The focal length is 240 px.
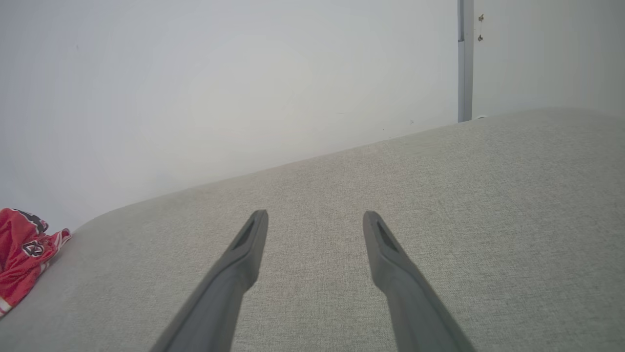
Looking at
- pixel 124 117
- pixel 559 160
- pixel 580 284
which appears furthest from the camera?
pixel 124 117

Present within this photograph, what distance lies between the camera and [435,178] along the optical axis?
27.8 cm

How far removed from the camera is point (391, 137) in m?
0.582

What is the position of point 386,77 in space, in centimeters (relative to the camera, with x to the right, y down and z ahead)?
(16.0, -20.8, 51.6)

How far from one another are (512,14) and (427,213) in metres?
0.546

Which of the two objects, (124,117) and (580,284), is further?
(124,117)

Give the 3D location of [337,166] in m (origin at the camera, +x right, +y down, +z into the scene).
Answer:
(0.038, -0.012, 0.370)

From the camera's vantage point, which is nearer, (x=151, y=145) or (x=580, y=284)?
(x=580, y=284)

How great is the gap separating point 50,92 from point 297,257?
751 millimetres

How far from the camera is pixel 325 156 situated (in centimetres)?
42.7

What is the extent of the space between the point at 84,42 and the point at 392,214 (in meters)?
0.704

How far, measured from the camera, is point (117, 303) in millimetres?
274

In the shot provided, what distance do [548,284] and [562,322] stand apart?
0.026 meters

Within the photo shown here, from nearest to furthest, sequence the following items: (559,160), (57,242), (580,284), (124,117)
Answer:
(580,284)
(559,160)
(57,242)
(124,117)

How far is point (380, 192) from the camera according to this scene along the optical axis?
0.934ft

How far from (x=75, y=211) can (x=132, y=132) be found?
42.5 cm

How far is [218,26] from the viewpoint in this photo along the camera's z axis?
0.480m

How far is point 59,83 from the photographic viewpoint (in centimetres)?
54.6

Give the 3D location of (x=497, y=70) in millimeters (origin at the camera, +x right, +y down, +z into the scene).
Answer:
(429, -242, 549)

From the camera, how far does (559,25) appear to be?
19.34 inches

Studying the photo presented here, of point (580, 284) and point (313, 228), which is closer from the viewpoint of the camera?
point (580, 284)

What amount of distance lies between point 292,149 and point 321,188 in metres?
0.307

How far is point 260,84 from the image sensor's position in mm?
536
